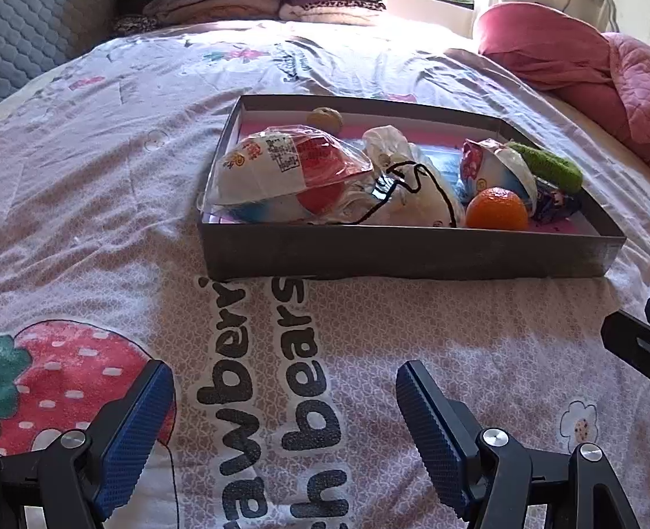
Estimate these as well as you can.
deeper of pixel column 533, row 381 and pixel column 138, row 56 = pixel column 138, row 56
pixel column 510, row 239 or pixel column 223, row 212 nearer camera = pixel column 223, row 212
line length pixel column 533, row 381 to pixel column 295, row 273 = 0.14 m
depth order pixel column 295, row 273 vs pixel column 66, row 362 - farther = pixel column 295, row 273
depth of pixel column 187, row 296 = 0.17 m
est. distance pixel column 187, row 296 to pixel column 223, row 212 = 0.05 m
